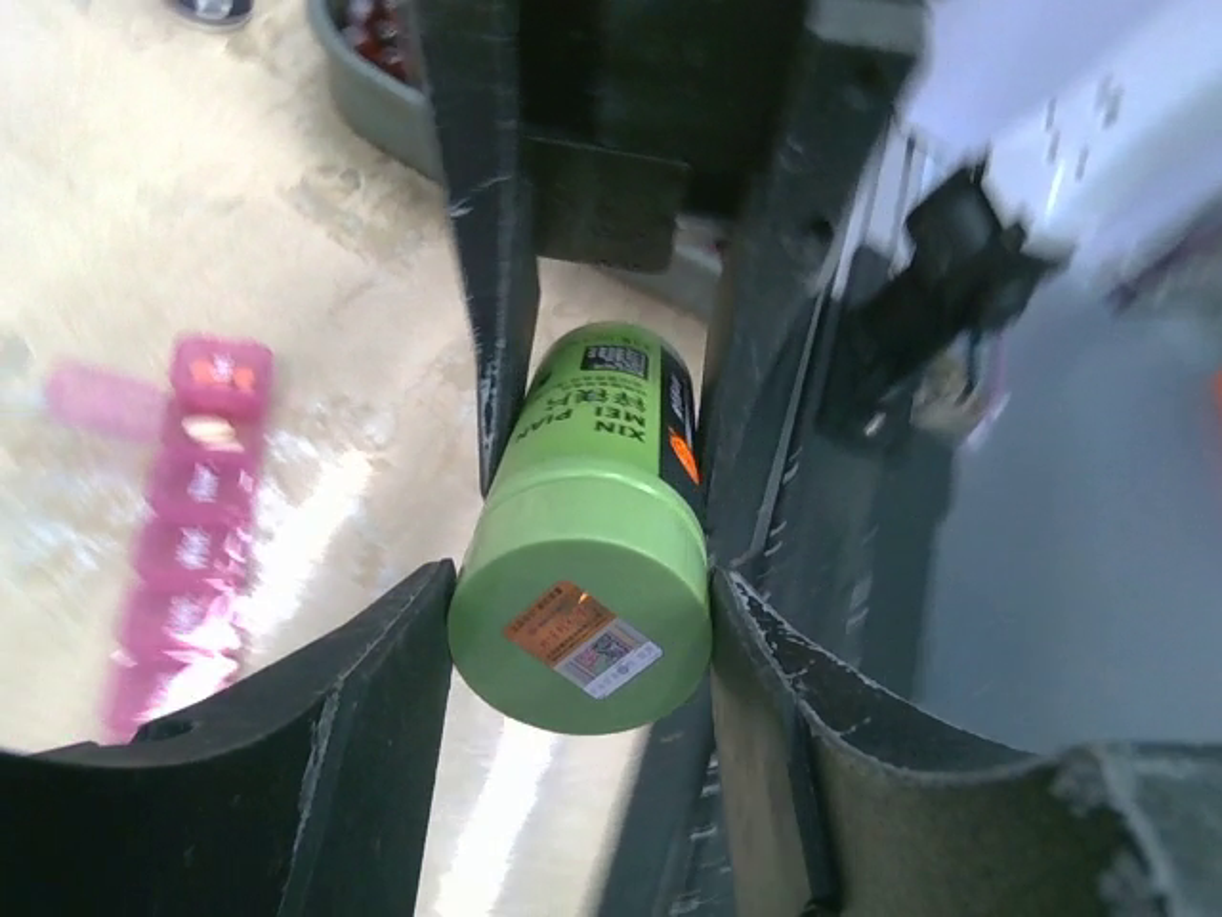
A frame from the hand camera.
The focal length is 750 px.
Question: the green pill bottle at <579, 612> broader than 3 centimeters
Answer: yes

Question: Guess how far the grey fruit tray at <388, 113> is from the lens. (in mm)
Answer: 410 millimeters

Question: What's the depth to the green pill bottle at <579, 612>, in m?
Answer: 0.129 meters

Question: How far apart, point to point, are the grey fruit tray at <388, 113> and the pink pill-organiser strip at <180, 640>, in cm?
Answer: 29.5 centimeters

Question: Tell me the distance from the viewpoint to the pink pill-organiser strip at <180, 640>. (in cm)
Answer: 27.9 centimeters

